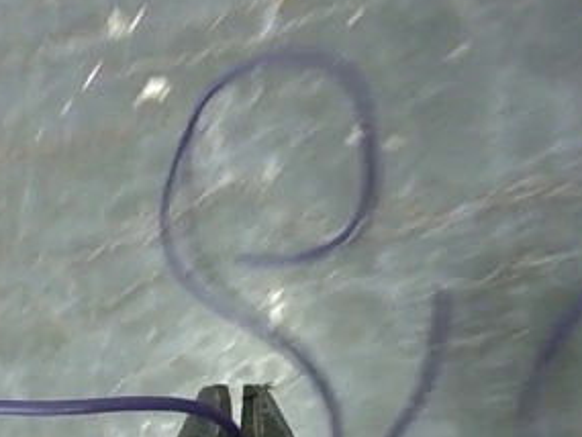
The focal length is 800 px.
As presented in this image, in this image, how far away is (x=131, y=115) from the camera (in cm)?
24.6

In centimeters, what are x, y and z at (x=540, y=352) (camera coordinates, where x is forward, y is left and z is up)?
(20.2, -6.3, -3.4)

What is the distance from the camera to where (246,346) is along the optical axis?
0.23 m

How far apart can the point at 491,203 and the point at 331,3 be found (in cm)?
7.1

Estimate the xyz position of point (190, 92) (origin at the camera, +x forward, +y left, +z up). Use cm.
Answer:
(24.1, 3.0, 3.7)

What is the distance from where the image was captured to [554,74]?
0.21m

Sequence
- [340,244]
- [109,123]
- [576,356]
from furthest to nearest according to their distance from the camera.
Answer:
[109,123], [340,244], [576,356]

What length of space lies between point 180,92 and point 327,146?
0.161 feet

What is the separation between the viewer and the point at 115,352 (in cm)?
24.1

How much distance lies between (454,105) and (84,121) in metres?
0.11

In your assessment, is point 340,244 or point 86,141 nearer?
point 340,244

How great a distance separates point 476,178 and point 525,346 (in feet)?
0.15

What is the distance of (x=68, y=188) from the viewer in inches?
9.90

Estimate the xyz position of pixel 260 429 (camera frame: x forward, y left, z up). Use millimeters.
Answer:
(117, 5, -32)

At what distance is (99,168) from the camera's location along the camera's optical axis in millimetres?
248

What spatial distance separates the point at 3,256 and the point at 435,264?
0.14 metres

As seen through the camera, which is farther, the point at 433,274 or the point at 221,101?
the point at 221,101

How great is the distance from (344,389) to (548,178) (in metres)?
0.08

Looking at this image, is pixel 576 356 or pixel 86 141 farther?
pixel 86 141

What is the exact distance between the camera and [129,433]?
0.776ft

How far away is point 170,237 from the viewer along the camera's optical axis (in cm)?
23.8

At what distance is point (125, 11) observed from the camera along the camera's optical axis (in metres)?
0.25

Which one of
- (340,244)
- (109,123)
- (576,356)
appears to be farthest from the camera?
(109,123)
